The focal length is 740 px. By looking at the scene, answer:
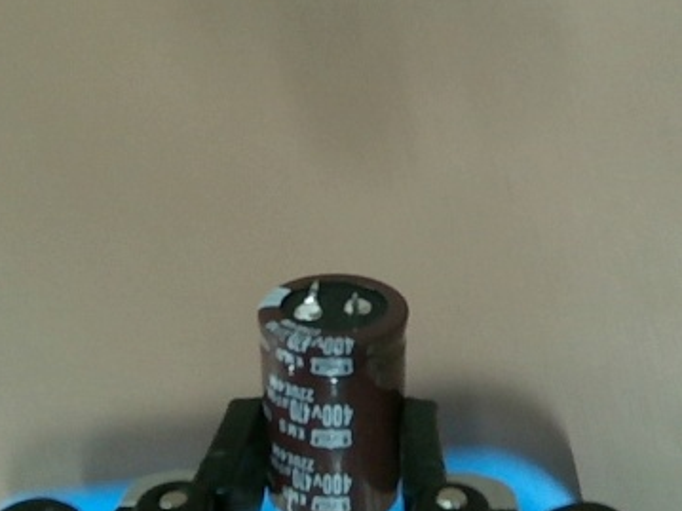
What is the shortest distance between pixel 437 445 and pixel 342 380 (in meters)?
0.023

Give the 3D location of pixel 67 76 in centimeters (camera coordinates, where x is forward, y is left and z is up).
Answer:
(30.5, 11.3, 7.4)

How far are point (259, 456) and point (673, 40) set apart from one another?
0.622 ft

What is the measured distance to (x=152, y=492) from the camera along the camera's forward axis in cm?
12.6

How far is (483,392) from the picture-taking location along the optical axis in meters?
0.291

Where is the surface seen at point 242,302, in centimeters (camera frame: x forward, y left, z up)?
(31.0, 4.1, -1.9)

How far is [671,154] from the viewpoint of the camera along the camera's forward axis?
0.248 m

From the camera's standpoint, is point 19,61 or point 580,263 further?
point 19,61

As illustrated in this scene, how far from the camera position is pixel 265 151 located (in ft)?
0.949

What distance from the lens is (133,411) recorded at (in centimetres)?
34.0

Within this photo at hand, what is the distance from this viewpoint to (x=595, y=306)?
0.269 meters

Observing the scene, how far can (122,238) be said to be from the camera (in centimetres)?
31.8

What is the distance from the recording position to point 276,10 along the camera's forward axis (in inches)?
10.74

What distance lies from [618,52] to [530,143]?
43 mm

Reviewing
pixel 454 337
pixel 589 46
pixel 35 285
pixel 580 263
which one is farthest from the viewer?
pixel 35 285

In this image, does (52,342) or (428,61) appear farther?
(52,342)

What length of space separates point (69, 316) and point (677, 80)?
268mm
